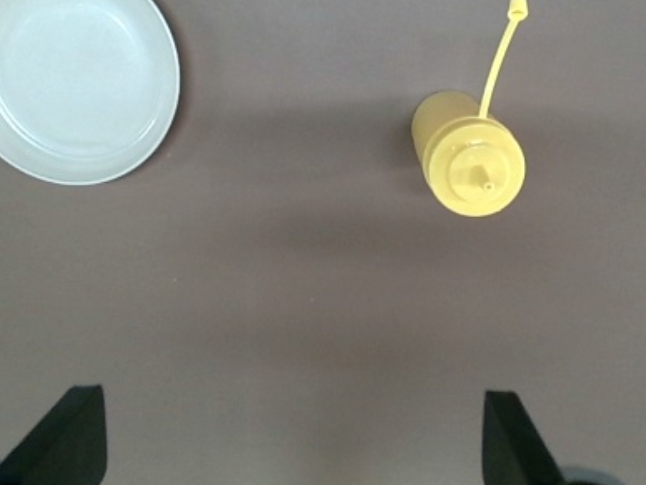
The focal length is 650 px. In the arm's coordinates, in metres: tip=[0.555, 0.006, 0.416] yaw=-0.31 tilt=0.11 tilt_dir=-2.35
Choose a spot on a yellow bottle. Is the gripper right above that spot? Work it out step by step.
Yellow bottle: at (468, 155)
Spot straight below the gripper: (348, 137)
Error right in the image ≈ 0.080 m
Error up in the image ≈ 0.016 m (measured parallel to the ground, though from here the point appears below the landing spot)
Image right, in the arm's axes = (cos(yaw), sin(yaw)) = (cos(-0.31), sin(-0.31)) = (0.952, -0.305)
Image up, in the arm's axes = (-sin(yaw), cos(yaw)) = (0.305, 0.952)
Move = error right × image right + error up × image up = 0.080 × (0.952, -0.305) + 0.016 × (0.305, 0.952) = (0.081, -0.009) m
Goal = tip + move = (0.555, 0.006) + (0.081, -0.009) = (0.636, -0.003) m
Length of the move = √(0.081² + (-0.009)²) = 0.081 m
Lined up (within 0.02 m)? 0.081 ≥ 0.02, so no
